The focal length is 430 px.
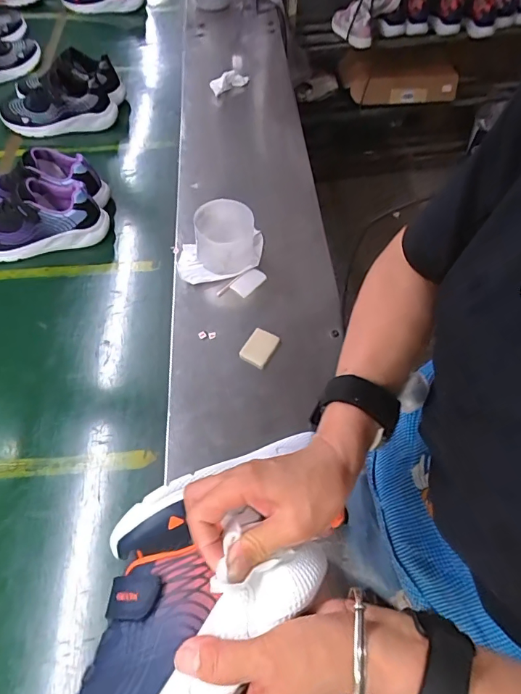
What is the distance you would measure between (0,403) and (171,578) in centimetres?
47.0

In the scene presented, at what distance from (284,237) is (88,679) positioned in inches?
25.70

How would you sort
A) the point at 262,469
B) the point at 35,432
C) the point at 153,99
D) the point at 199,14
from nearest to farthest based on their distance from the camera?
the point at 262,469, the point at 35,432, the point at 153,99, the point at 199,14

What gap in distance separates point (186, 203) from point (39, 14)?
105.1 centimetres

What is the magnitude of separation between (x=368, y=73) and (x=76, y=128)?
1.041m

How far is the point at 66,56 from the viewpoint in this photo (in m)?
0.971

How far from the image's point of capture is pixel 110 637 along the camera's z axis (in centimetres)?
27.7

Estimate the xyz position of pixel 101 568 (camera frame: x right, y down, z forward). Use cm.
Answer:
(-18.6, 25.9, 50.4)

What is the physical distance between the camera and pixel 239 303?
0.687 m

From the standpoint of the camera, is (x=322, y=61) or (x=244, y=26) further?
(x=322, y=61)

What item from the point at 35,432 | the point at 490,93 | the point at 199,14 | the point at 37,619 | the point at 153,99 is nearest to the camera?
the point at 37,619

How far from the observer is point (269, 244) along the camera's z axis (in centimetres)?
74.7

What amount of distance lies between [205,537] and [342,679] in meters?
0.108

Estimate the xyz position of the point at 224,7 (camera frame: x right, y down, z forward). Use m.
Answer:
(-0.103, -0.977, 1.242)

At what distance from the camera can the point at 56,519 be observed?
0.541 meters

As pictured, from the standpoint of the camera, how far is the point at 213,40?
46.60 inches

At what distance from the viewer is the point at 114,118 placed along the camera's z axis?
0.983m

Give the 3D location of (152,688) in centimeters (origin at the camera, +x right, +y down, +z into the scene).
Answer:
(-6.1, 19.4, 24.5)

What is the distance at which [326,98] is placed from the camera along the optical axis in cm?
156.3

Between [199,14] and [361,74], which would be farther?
[361,74]

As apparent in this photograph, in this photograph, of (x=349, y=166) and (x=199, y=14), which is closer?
(x=199, y=14)

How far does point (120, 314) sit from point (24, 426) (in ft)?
0.725

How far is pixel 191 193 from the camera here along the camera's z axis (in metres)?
0.819
